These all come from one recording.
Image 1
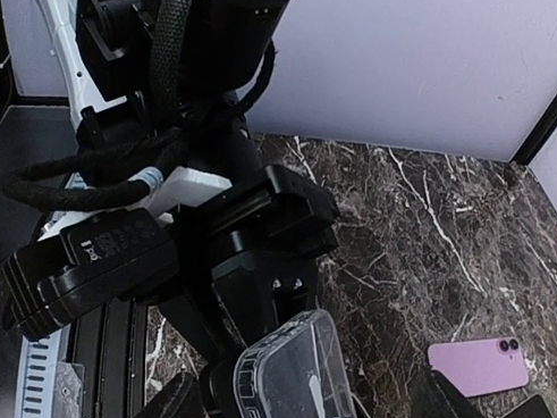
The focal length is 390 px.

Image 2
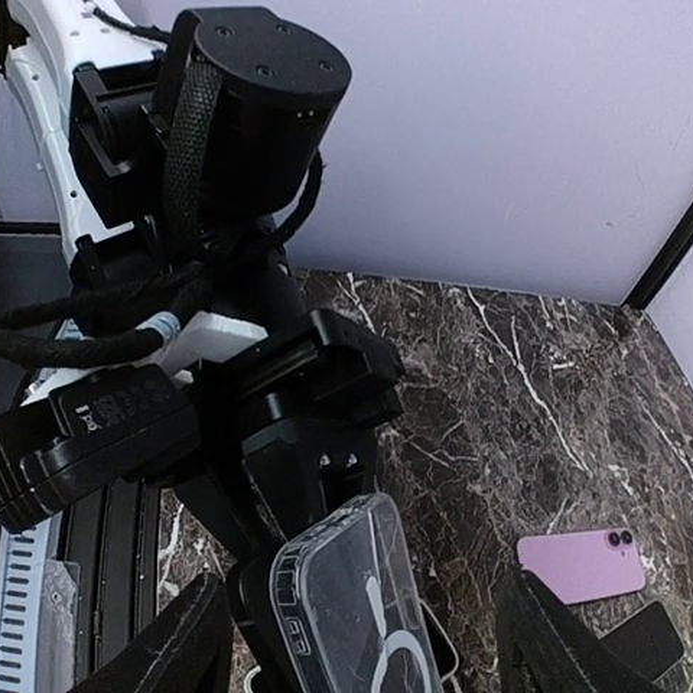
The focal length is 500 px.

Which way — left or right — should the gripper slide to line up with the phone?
Right
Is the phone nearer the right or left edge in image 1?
Right
